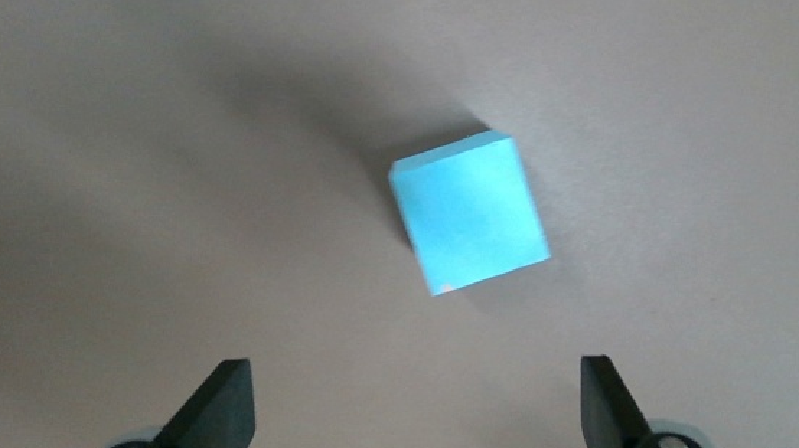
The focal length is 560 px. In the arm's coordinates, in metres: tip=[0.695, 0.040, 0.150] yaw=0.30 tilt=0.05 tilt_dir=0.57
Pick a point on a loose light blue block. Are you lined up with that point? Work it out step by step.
Loose light blue block: at (472, 212)
Where the gripper would land: (420, 267)
Gap right in the image ≈ 0.024 m
Gap up in the image ≈ 0.025 m
Image right, in the arm's axes = (cos(yaw), sin(yaw)) = (cos(0.30), sin(0.30)) = (0.955, 0.296)
Image up, in the arm's axes = (-sin(yaw), cos(yaw)) = (-0.296, 0.955)
Move = gap right × image right + gap up × image up = 0.024 × (0.955, 0.296) + 0.025 × (-0.296, 0.955) = (0.016, 0.031) m
Target = tip + move = (0.695, 0.040) + (0.016, 0.031) = (0.711, 0.071) m
Length of the move = √(0.016² + 0.031²) = 0.035 m
Lined up (within 0.02 m)? 0.035 ≥ 0.02, so no
